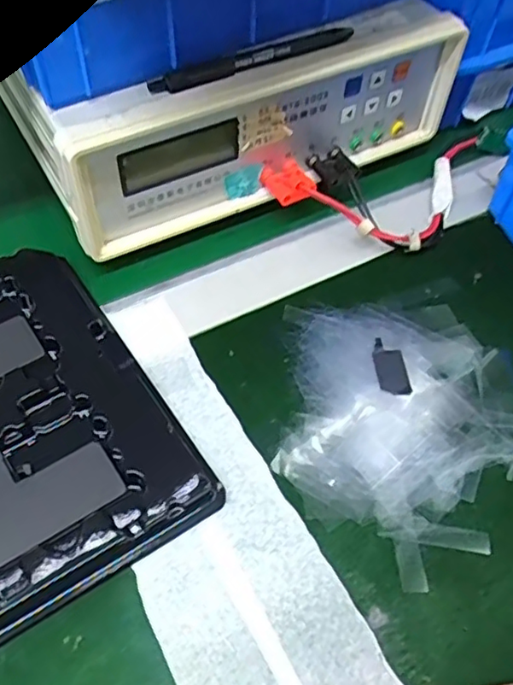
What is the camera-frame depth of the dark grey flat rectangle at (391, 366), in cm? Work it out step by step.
Edges: (379, 337), (395, 395)
Physical span across the line of sight ~ 3.6 cm
Span in pixels = sqrt((395 - 379)**2 + (395 - 337)**2) = 60 px
Focal length ~ 610 px
Distance from the camera = focal length * physical span / span in pixels = 610 * 3.6 / 60 = 36.6 cm
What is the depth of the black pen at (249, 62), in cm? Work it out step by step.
Edges: (147, 89), (353, 29)
Physical span across the line of sight ~ 13.0 cm
Span in pixels = sqrt((353 - 147)**2 + (89 - 29)**2) = 215 px
Distance from the camera = focal length * physical span / span in pixels = 610 * 13.0 / 215 = 36.9 cm
